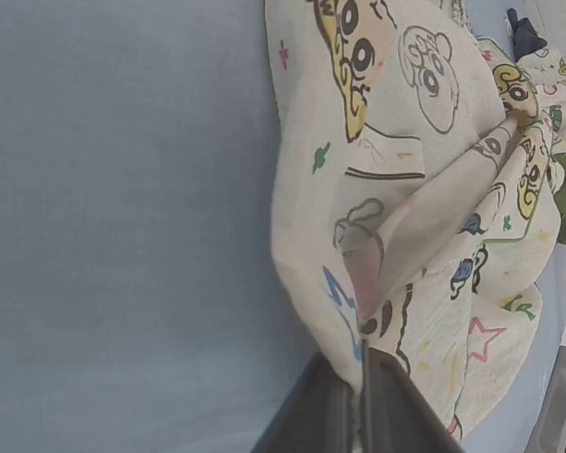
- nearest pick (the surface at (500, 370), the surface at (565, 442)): The surface at (500, 370).
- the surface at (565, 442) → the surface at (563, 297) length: 29.8 cm.
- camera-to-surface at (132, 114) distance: 7.5 cm.
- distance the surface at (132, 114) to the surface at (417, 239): 9.6 cm.
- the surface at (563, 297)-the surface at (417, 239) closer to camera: The surface at (417, 239).
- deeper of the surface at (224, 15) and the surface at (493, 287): The surface at (493, 287).
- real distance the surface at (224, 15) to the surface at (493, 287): 15.7 cm.
